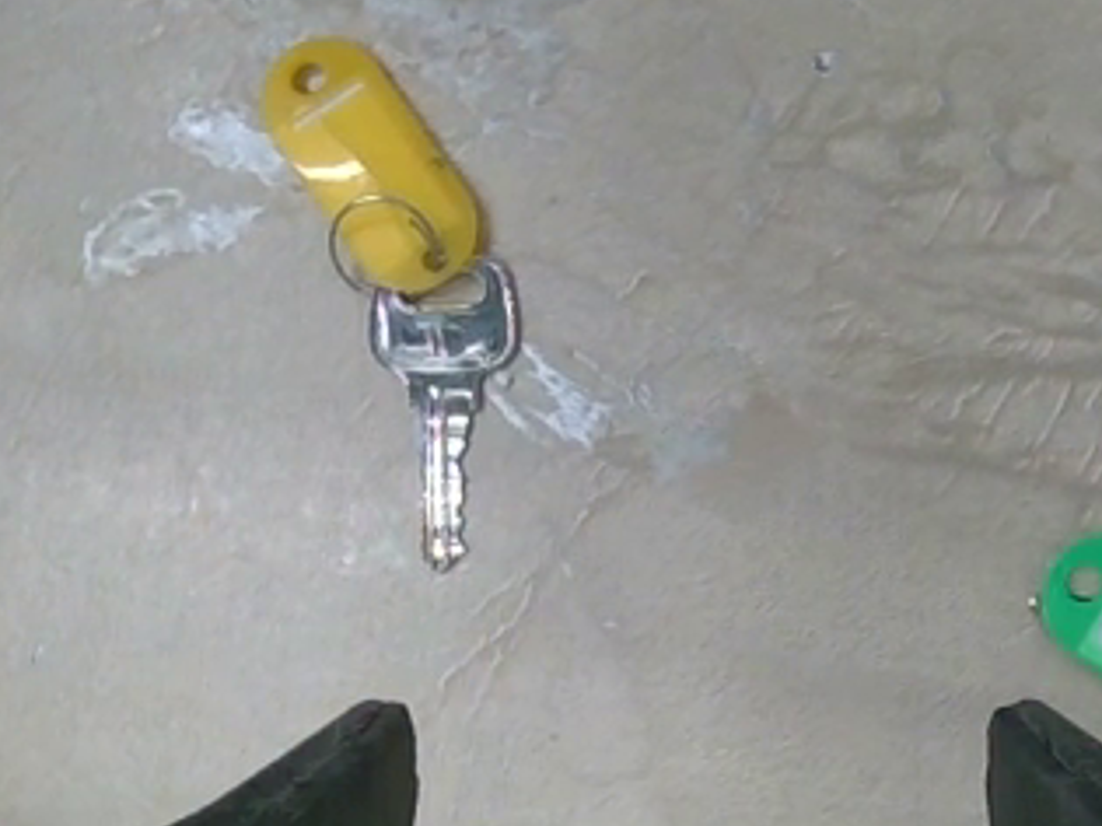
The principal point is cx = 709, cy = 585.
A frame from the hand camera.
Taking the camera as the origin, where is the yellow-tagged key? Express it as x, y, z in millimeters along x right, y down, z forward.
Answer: (-51, -63, 228)
